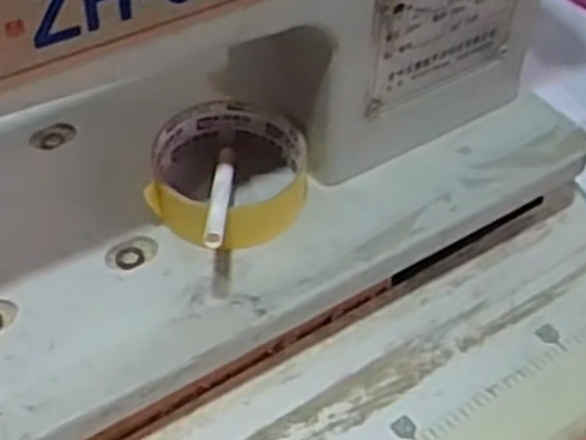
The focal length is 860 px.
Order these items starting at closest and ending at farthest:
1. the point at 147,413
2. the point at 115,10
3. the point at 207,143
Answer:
the point at 115,10
the point at 147,413
the point at 207,143

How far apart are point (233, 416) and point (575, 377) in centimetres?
17.9

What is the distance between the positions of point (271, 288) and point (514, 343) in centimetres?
14.3

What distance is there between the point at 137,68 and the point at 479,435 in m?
0.24

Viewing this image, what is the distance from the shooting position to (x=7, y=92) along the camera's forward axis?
31.4 cm

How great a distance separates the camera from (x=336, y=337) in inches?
18.51

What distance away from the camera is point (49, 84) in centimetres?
32.3

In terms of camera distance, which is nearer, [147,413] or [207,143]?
[147,413]

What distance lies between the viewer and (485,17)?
1.485 feet

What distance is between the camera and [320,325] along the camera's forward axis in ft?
1.55

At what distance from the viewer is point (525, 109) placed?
20.11 inches

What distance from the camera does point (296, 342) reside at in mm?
465

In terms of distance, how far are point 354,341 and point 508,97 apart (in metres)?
0.17

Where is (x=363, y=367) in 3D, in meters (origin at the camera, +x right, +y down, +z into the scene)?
(0.037, 0.077, 0.460)

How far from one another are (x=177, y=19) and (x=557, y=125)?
26.1 cm

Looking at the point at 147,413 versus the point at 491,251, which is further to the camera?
the point at 491,251

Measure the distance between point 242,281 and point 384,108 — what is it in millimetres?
117

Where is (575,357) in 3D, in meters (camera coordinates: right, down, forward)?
(0.148, 0.072, 0.470)

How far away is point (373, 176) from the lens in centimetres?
47.2

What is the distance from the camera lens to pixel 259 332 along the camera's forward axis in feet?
1.35

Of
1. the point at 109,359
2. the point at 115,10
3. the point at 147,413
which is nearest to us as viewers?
the point at 115,10

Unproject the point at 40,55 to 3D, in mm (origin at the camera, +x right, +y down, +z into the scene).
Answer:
(-93, -61, 311)

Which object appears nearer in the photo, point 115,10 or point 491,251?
point 115,10
